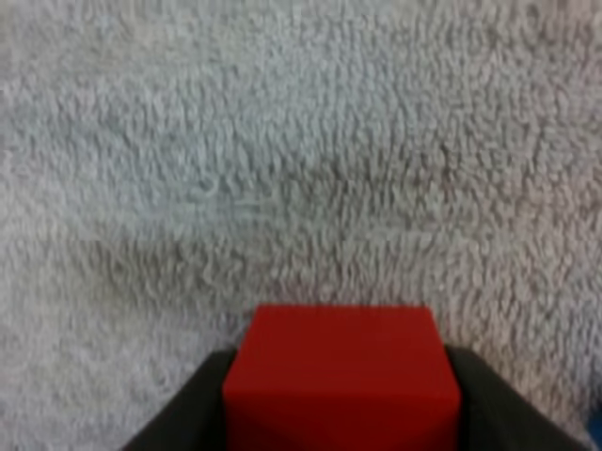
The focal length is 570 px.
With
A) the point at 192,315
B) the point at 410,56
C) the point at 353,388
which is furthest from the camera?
the point at 192,315

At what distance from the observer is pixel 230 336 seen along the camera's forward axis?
5.41 inches

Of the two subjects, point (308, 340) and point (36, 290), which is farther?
point (36, 290)

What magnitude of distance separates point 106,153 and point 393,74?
0.064 m

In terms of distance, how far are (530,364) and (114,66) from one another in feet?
0.373

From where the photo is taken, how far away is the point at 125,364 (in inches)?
5.59

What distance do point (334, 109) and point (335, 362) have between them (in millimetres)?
52

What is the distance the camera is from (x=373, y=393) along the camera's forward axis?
92 mm

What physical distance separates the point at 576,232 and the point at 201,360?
3.56 inches

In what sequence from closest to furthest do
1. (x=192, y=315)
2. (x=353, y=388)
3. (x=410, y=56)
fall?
(x=353, y=388) → (x=410, y=56) → (x=192, y=315)

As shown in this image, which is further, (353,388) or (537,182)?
(537,182)

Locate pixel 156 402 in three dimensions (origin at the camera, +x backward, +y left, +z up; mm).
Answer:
(-145, 38, -42)

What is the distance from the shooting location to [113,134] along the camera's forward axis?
0.125 meters

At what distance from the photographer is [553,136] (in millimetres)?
118

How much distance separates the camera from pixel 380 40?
0.115 meters

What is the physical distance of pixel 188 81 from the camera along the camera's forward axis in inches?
4.73

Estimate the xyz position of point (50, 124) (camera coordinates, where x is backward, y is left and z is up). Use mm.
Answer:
(-125, 56, 24)

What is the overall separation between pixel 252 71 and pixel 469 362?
0.071 m

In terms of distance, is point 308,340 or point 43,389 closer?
point 308,340

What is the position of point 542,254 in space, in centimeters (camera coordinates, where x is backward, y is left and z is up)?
(-12.6, -5.1, -0.4)

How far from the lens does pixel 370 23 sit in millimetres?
114

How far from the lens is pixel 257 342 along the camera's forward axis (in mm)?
109
